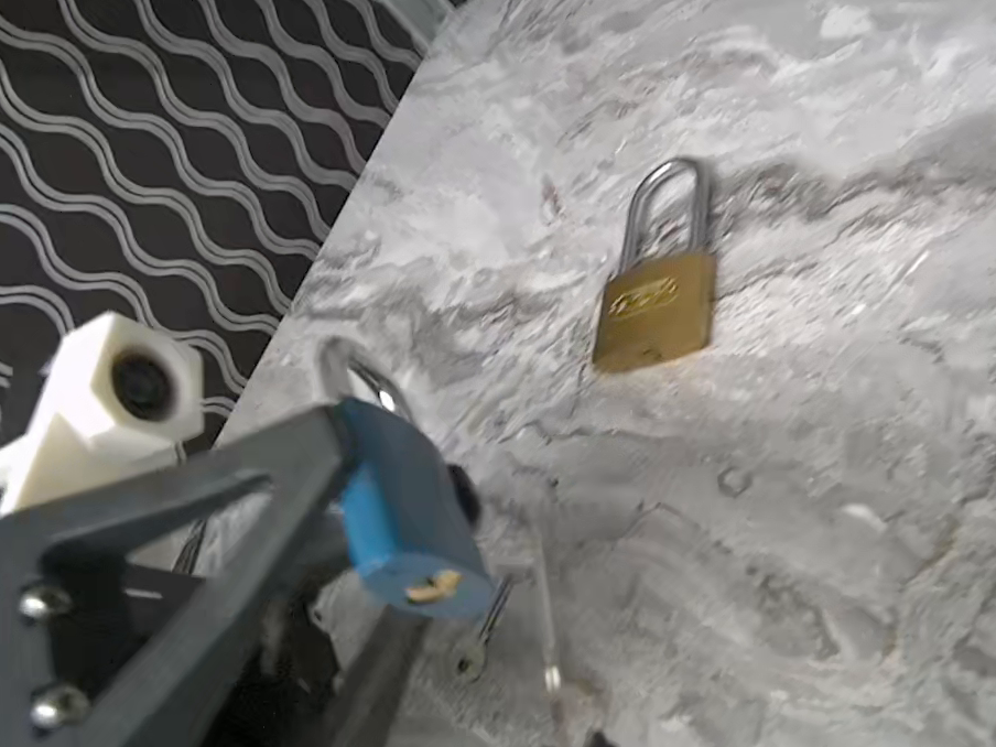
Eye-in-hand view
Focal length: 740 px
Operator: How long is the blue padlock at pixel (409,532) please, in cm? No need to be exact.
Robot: Probably 4cm.
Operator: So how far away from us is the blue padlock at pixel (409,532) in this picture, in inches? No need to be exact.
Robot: Looks like 5in.
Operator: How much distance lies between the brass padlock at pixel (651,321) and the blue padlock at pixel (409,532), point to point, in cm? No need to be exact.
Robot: I get 21cm.
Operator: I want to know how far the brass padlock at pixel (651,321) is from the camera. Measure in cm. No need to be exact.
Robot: Approximately 33cm.
